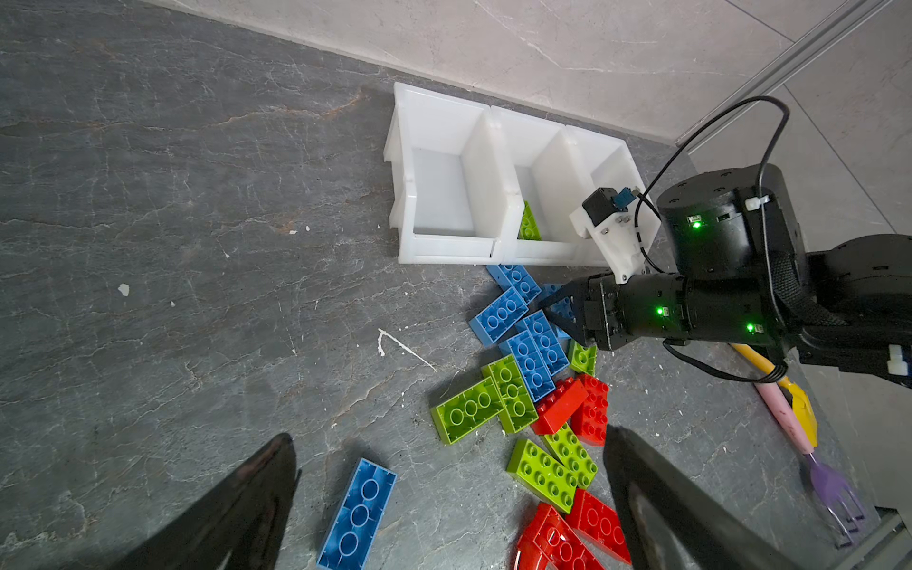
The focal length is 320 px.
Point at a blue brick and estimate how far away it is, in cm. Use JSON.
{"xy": [346, 545], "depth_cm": 22.8}
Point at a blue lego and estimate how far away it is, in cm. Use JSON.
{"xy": [520, 347], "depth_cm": 35.0}
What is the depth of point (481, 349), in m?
0.348
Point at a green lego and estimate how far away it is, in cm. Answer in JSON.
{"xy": [517, 416], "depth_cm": 31.6}
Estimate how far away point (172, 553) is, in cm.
5.5
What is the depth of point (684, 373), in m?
0.456
